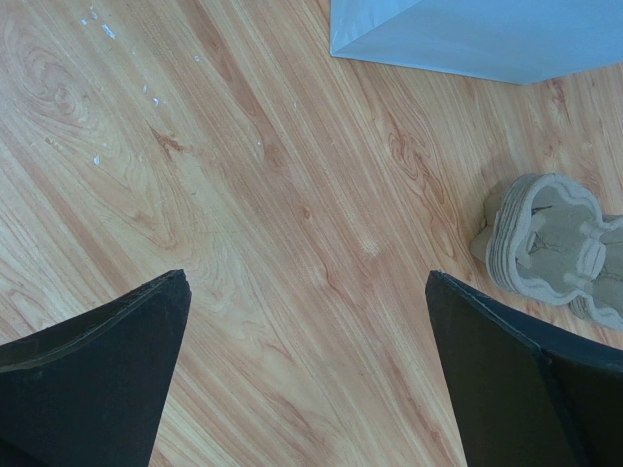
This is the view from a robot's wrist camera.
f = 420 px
Distance to point (538, 152) exceeds distance to point (203, 371) by how much? Measure in cm.
11.2
I'm trying to tell which is farther from the camera, point (604, 50) or the tray at (573, 248).
tray at (573, 248)
So how far away from us is point (257, 141) in this picture? Measure in cm.
30.3
what is distance of point (278, 300) to the camera
Measure in cm.
32.5
